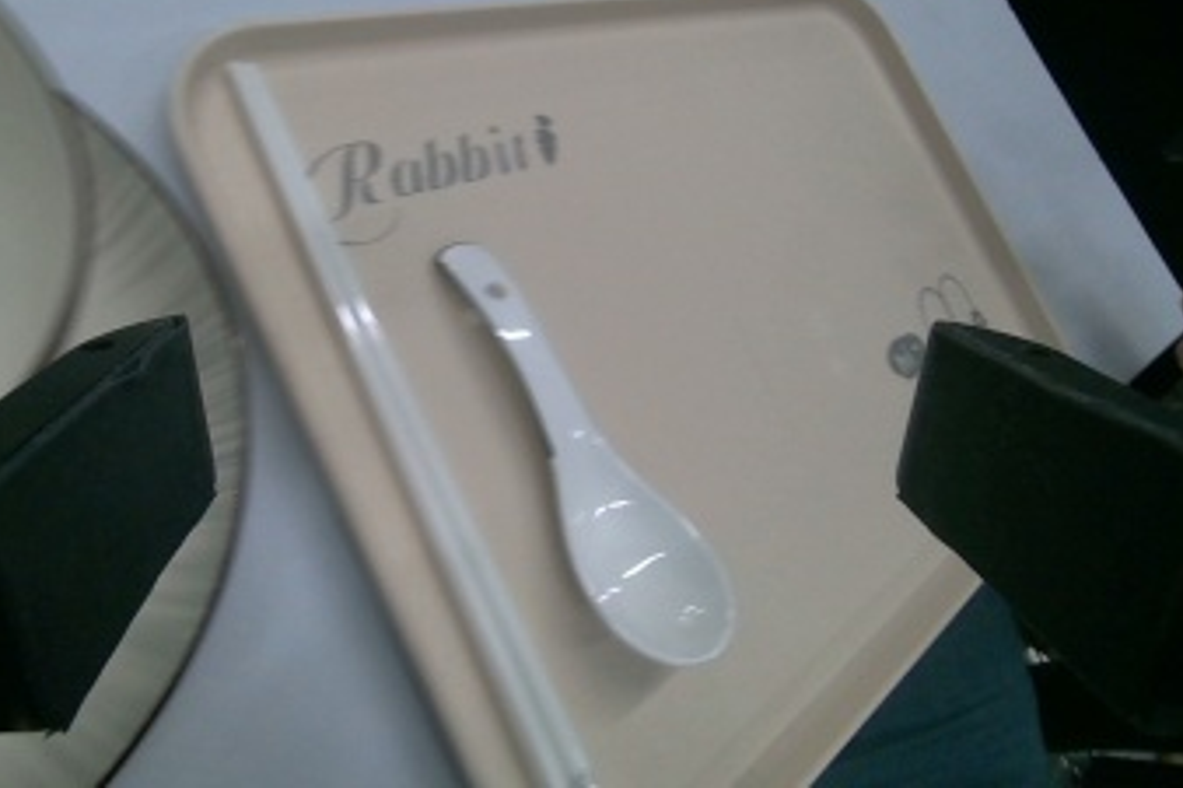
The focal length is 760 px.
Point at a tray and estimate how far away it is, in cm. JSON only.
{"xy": [680, 148], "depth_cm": 29.8}
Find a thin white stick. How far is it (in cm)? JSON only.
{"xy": [533, 705], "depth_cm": 19.6}
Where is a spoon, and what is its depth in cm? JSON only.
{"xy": [649, 576], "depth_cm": 21.7}
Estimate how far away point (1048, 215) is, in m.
0.454
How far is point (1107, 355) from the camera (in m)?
0.432
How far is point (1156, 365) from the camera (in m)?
0.447
